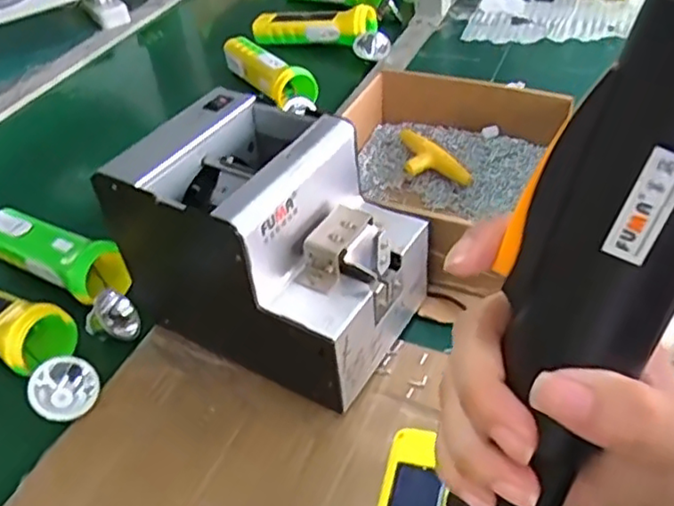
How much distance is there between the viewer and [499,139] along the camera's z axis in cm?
60.8

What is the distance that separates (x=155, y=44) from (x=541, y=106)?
0.71 m

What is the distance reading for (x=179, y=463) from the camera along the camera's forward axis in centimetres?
41.7

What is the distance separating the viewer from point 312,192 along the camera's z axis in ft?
1.49

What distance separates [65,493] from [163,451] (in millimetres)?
63

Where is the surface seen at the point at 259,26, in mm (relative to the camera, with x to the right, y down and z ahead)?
(-102, -299, 865)

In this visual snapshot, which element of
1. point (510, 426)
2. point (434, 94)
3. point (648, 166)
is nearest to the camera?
point (648, 166)

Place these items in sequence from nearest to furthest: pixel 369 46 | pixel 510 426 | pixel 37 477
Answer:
pixel 510 426 → pixel 37 477 → pixel 369 46

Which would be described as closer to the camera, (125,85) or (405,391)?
(405,391)

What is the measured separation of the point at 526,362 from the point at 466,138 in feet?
1.44

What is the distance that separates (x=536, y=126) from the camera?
0.60 metres

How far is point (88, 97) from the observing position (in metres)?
1.01

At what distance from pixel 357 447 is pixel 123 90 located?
2.639 feet

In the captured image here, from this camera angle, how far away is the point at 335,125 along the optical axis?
435 mm

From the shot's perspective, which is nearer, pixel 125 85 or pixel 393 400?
pixel 393 400

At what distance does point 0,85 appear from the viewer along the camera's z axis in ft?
2.93

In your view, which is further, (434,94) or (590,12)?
(590,12)

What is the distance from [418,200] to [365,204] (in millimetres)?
127

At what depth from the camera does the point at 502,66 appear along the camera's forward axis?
2.522ft

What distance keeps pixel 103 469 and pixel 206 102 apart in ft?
0.84

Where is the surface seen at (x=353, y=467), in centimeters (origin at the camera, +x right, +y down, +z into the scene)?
(1.1, 13.4, 41.1)

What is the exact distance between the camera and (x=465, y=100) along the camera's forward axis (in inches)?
24.28

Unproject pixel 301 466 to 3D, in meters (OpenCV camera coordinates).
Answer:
(-0.022, 0.134, 0.413)
